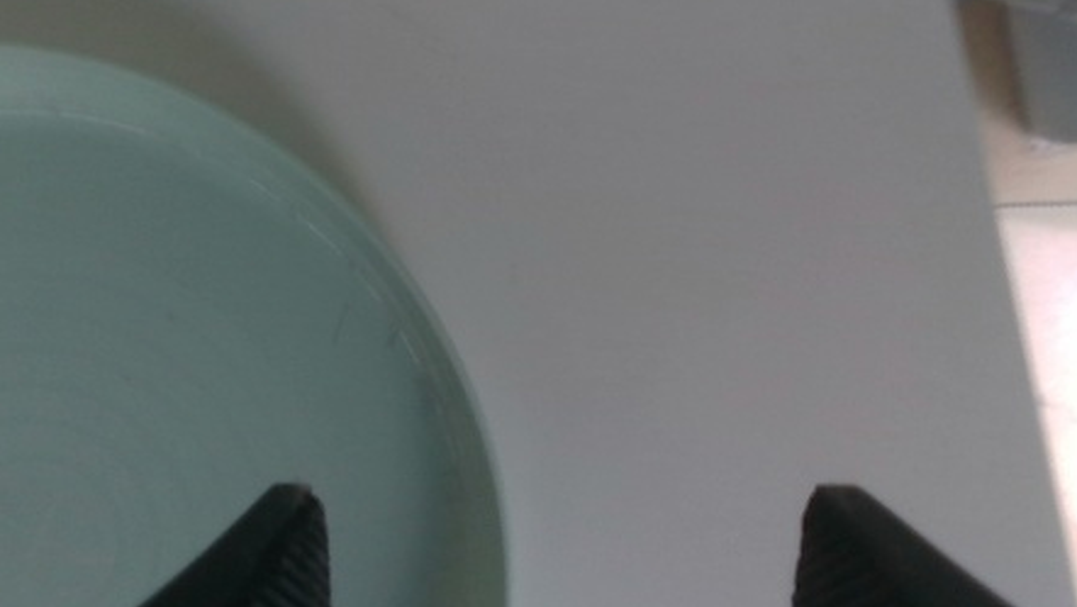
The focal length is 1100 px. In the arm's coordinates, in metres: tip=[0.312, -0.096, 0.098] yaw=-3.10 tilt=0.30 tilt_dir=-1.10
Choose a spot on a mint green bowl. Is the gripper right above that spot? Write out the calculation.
Mint green bowl: at (79, 330)
Spot straight below the gripper: (602, 400)
Gap right in the image ≈ -0.098 m
Gap up in the image ≈ 0.013 m
Image right, in the arm's axes = (cos(yaw), sin(yaw)) = (cos(-3.10), sin(-3.10)) = (-0.999, -0.042)
Image up, in the arm's axes = (-sin(yaw), cos(yaw)) = (0.042, -0.999)
Move = gap right × image right + gap up × image up = -0.098 × (-0.999, -0.042) + 0.013 × (0.042, -0.999) = (0.098, -0.009) m
New position = tip + move = (0.312, -0.096) + (0.098, -0.009) = (0.410, -0.105) m
Distance to move = √(0.098² + (-0.009)²) = 0.098 m
Lined up (within 0.02 m)? 0.098 ≥ 0.02, so no
